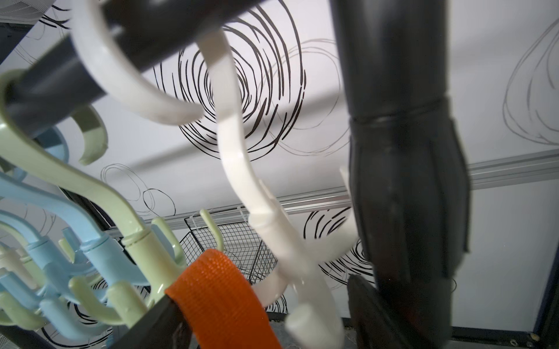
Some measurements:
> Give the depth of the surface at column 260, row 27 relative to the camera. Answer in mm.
around 324 mm
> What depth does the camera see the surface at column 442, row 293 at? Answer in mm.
around 62 mm
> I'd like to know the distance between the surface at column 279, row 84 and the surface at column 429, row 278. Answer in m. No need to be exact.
around 0.35 m
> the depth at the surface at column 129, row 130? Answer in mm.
around 503 mm
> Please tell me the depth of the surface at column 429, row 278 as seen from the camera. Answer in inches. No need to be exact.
around 2 in
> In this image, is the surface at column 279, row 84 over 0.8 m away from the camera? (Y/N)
N
